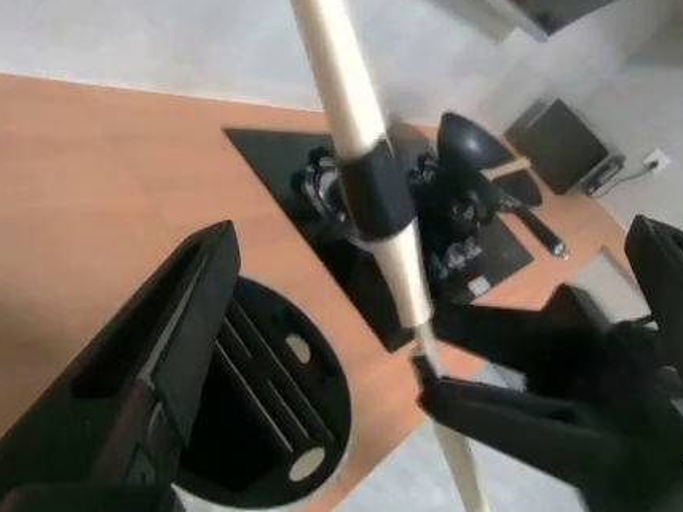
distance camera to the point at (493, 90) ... 1.30 m.
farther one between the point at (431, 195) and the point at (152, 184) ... The point at (431, 195).
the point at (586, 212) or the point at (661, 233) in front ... The point at (661, 233).
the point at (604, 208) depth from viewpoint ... 1.86 m.
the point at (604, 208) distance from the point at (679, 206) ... 0.25 m.
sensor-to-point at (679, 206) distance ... 1.74 m.
